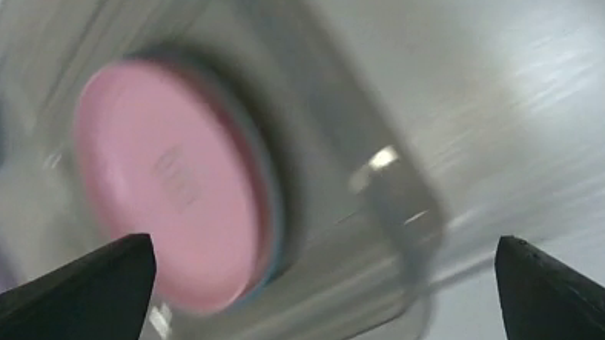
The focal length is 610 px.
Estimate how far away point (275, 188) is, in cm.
40.8
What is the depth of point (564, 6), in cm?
28.0
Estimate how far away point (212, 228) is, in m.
0.463
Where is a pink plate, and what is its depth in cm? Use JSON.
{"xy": [169, 185], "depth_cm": 47.8}
